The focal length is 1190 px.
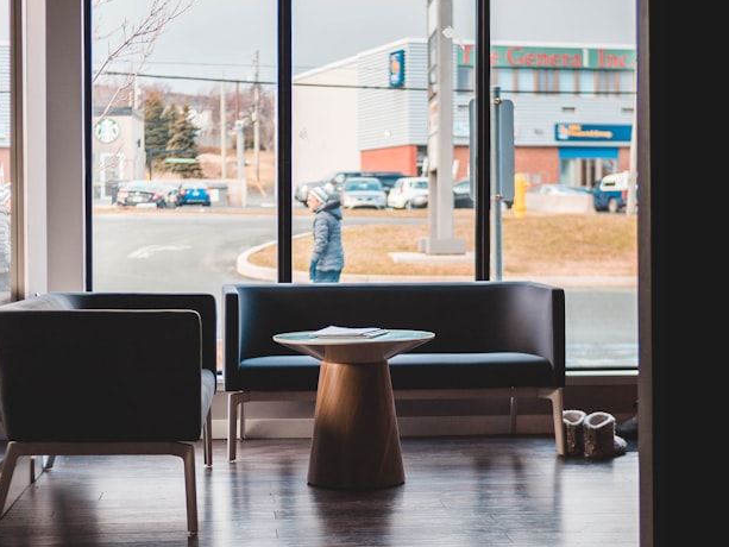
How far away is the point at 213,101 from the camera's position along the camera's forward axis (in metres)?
6.86

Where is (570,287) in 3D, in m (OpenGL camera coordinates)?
(1.22, -0.08, -6.99)

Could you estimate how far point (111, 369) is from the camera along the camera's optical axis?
4547 millimetres

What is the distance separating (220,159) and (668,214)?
4.61 metres

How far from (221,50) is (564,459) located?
301 centimetres

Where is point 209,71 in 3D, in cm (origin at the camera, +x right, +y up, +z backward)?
(-88, 115, -685)

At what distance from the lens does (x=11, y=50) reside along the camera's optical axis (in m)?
5.43

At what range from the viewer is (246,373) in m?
6.08

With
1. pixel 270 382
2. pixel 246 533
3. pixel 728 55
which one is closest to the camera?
pixel 728 55

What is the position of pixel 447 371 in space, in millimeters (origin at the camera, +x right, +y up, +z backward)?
(427, -503, -6101)

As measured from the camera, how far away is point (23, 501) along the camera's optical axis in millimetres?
5147

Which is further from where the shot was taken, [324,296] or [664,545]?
[324,296]

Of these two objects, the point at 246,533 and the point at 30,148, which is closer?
the point at 246,533

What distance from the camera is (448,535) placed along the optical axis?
14.4ft

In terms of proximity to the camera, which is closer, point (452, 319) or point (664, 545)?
point (664, 545)

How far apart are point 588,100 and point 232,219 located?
220 centimetres

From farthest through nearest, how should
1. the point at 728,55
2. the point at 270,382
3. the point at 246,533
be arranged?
the point at 270,382
the point at 246,533
the point at 728,55

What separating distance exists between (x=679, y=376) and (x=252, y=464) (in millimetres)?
3619

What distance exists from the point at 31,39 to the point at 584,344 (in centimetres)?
346

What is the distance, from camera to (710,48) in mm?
2532

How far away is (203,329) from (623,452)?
2.22m

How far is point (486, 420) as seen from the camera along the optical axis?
6695mm

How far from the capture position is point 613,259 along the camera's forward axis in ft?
22.9
